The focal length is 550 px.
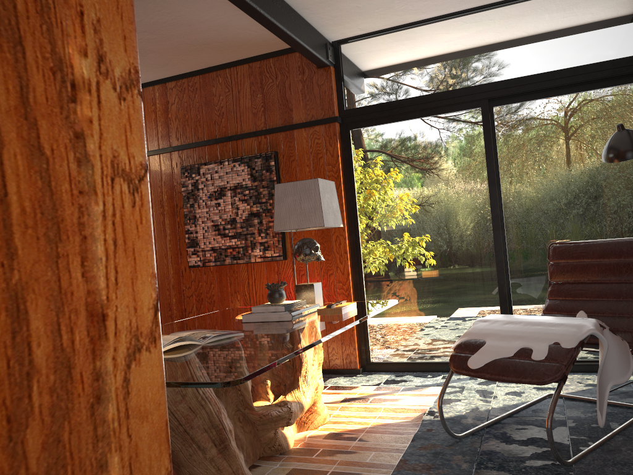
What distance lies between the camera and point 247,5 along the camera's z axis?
3081 millimetres

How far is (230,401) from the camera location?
2.36m

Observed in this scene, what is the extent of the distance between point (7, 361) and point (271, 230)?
4.05m

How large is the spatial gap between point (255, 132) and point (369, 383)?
2153 millimetres

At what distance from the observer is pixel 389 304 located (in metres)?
3.00

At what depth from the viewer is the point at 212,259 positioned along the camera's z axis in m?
4.56

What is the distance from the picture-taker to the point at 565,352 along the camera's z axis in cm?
228

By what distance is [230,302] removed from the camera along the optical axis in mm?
4580

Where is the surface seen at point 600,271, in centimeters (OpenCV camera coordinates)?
(160, 19, 309)

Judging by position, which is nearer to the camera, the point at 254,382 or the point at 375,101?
the point at 254,382

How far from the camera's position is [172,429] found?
6.63ft

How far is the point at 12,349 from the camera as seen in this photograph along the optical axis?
1.02ft

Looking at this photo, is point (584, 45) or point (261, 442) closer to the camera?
point (261, 442)

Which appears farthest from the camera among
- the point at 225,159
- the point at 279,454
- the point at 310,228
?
the point at 225,159

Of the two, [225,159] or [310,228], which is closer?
[310,228]

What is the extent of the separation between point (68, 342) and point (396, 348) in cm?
394

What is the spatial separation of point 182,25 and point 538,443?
3.32m

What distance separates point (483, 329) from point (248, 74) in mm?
2885

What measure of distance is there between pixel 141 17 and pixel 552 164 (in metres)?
2.92

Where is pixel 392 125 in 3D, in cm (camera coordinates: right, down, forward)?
(57, -84, 413)

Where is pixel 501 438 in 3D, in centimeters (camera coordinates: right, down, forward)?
(88, 95, 260)

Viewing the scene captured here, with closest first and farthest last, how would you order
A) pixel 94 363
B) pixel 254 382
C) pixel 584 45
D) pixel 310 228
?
pixel 94 363
pixel 254 382
pixel 310 228
pixel 584 45

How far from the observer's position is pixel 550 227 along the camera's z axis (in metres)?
3.76
